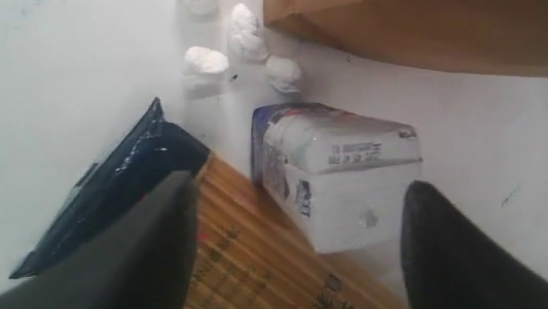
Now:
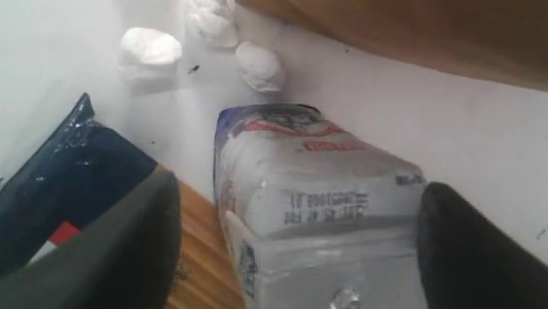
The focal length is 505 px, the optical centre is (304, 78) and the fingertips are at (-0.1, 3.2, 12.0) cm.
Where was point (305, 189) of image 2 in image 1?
[341, 141]
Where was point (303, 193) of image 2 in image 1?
[340, 144]
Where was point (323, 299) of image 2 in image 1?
[354, 214]
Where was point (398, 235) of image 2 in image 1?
[403, 170]
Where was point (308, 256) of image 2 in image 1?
[345, 184]
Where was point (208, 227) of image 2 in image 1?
[249, 198]
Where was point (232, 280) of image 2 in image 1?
[270, 237]
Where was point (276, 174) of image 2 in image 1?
[321, 133]
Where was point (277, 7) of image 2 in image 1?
[299, 29]
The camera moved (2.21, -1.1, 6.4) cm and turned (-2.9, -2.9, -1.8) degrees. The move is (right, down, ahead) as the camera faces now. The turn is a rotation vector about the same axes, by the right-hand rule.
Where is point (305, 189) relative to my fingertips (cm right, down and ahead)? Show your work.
In image 1: (341, 141)
Lens distortion: small
With the camera's turn undone = (341, 141) rotated by (2.9, 2.9, 1.8) degrees = (365, 117)
Parallax in y = 117 - 189 = -72 px
Pixels from centre = 117 - 78 = 39 px
Depth = (focal length * move down - pixels from centre * move ahead) / parallax = (505 * (-1.1) - 39 * 6.4) / (-72) = (-555.5 - 249.6) / (-72) = -805.1 / (-72) = 11.2 cm
Right of the camera = (x - centre x) * depth / focal length = (305 - 304) * 11.2 / 505 = 0.0 cm
Down from the camera = (y - centre y) * depth / focal length = (189 - 78) * 11.2 / 505 = 2.5 cm
From the fingertips = (right, down, depth) - fingertips = (0.0, 2.5, 11.2) - (-0.1, 3.2, 12.0) = (0.1, -0.7, -0.8) cm
Would the fingertips close on that exact spot? yes
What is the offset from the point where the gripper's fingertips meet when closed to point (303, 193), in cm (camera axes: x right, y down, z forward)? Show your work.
In image 1: (340, 144)
Lens distortion: small
With the camera's turn undone = (340, 144) rotated by (2.9, 2.9, 1.8) degrees = (364, 120)
Parallax in y = 120 - 193 = -73 px
Pixels from centre = 120 - 78 = 42 px
Depth = (focal length * move down - pixels from centre * move ahead) / parallax = (505 * (-1.1) - 42 * 6.4) / (-73) = (-555.5 - 268.8) / (-73) = -824.3 / (-73) = 11.3 cm
Right of the camera = (x - centre x) * depth / focal length = (303 - 304) * 11.3 / 505 = 0.0 cm
Down from the camera = (y - centre y) * depth / focal length = (193 - 78) * 11.3 / 505 = 2.6 cm
From the fingertips = (right, down, depth) - fingertips = (0.0, 2.6, 11.3) - (-0.1, 3.2, 12.0) = (0.1, -0.6, -0.7) cm
Would the fingertips close on that exact spot? yes
